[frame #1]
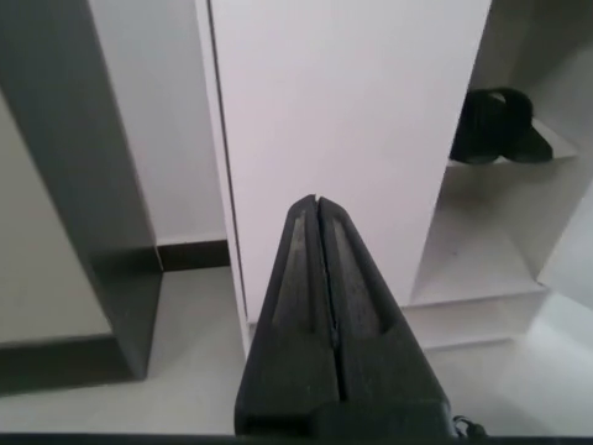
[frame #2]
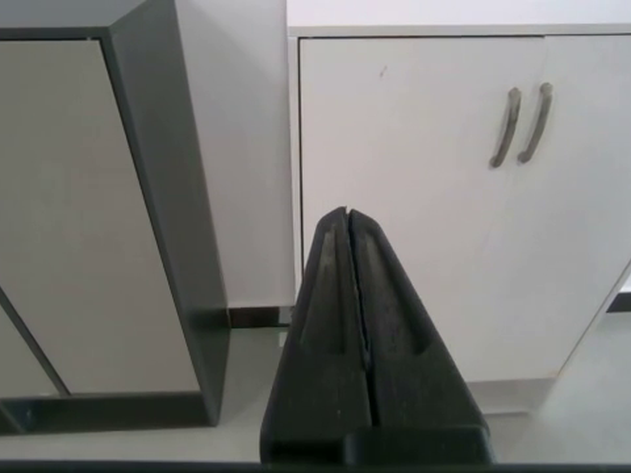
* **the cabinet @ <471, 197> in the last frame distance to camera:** 21.3 inches
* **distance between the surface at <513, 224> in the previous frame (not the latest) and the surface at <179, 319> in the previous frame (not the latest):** 24.3 inches
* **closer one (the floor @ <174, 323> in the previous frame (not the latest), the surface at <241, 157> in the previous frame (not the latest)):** the surface at <241, 157> in the previous frame (not the latest)
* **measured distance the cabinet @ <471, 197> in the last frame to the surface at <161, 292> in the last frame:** 17.4 inches
